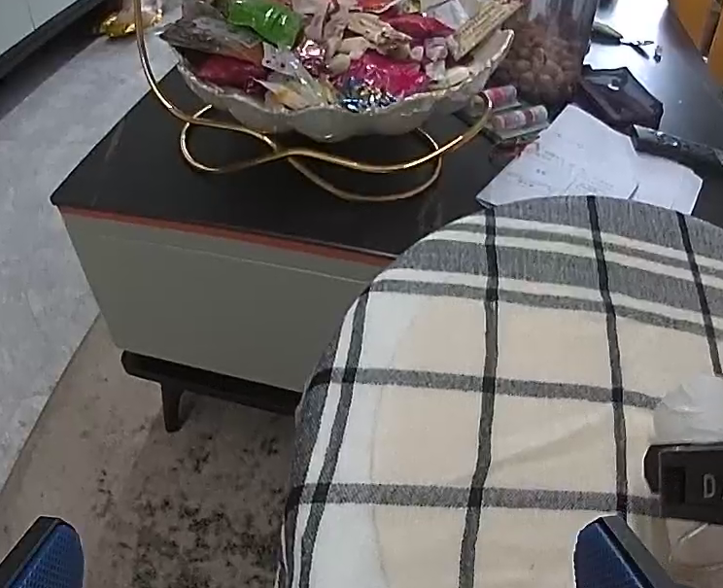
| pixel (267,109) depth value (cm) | 39.1 |
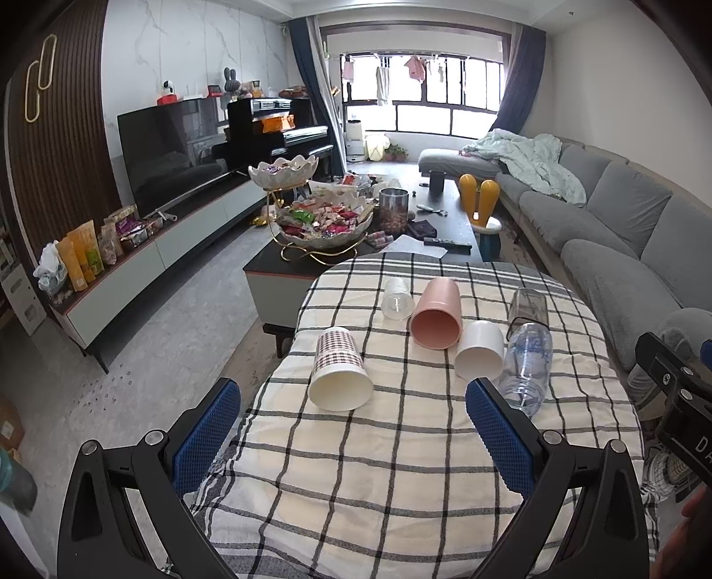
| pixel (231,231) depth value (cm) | 202.2 |
